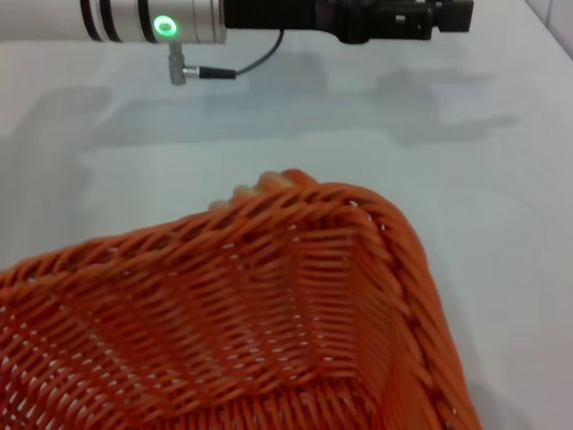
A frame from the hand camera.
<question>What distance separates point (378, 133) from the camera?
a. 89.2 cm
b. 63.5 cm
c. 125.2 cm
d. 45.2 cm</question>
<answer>d. 45.2 cm</answer>
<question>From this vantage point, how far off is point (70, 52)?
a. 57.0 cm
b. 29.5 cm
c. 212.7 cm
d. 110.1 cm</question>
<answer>a. 57.0 cm</answer>
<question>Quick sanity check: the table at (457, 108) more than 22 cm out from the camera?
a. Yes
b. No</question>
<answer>a. Yes</answer>
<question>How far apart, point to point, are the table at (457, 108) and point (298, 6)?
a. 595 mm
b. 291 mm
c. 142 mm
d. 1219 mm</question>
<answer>c. 142 mm</answer>
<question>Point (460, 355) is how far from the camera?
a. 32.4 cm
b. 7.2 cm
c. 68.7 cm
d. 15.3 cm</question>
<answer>a. 32.4 cm</answer>
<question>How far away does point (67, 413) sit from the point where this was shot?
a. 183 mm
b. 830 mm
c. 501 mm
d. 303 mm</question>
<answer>d. 303 mm</answer>
